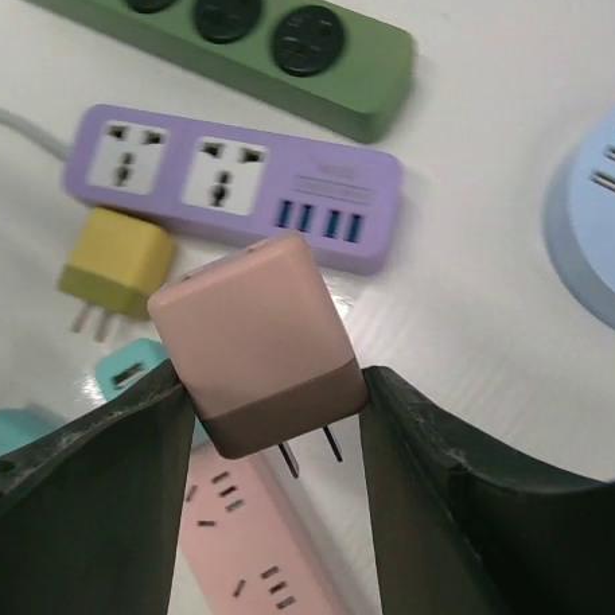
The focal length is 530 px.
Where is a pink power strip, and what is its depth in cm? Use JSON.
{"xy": [249, 551], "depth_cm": 21.1}
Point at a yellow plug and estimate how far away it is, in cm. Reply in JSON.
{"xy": [120, 260], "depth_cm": 24.4}
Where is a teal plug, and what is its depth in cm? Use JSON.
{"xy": [123, 368], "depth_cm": 18.5}
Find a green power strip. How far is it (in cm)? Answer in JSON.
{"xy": [303, 53], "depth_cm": 24.3}
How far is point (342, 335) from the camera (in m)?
0.123
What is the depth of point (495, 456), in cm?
8.2
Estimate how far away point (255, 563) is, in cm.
20.9
